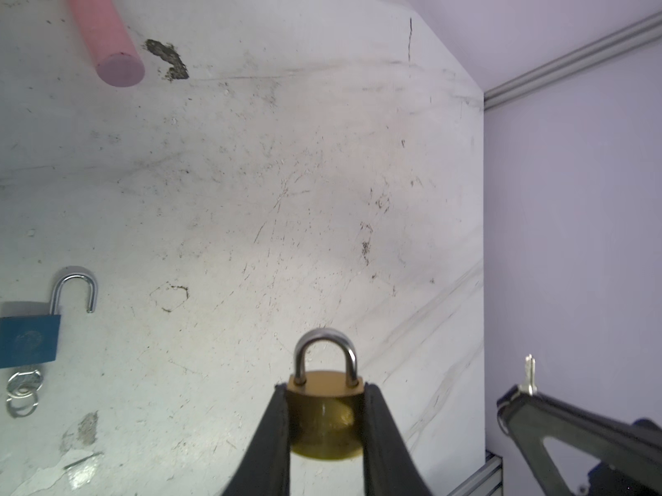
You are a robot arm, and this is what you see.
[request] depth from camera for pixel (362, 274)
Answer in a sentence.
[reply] I'd say 33.9cm.
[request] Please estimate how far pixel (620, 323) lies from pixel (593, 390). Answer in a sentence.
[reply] The distance is about 11.6cm.
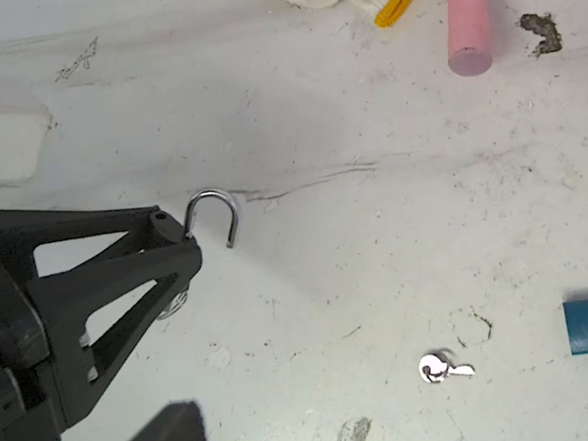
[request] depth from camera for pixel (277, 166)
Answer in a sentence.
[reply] I'd say 38.1cm.
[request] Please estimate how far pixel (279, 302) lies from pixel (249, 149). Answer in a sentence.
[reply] The distance is about 10.0cm.
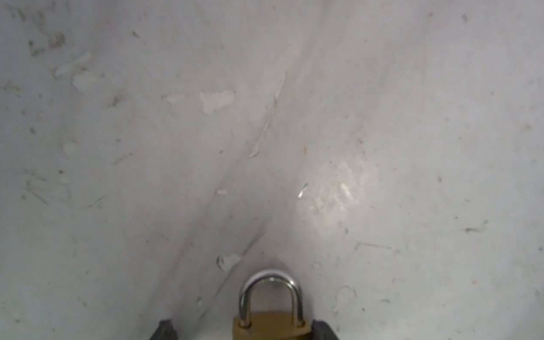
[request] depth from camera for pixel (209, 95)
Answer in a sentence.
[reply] I'd say 8.0cm.
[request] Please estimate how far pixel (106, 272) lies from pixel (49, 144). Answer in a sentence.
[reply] The distance is about 4.0cm.
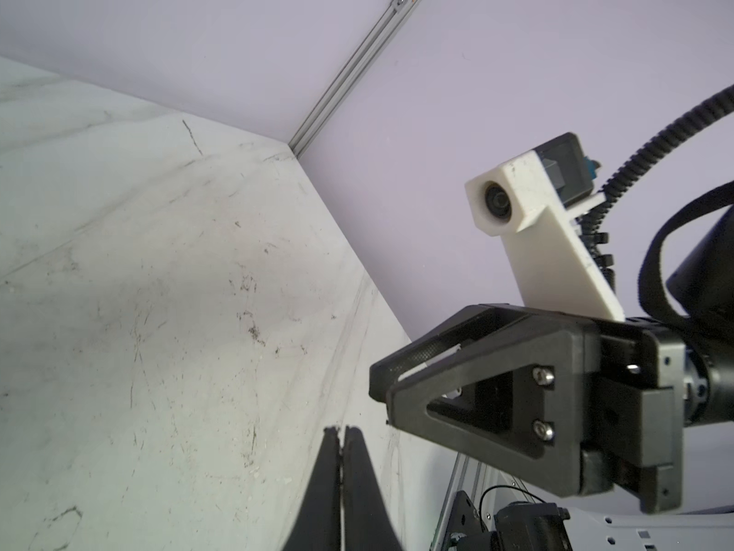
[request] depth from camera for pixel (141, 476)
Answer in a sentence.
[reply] I'd say 22.5cm.
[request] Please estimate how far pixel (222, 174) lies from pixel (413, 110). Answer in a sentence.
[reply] The distance is about 41.0cm.
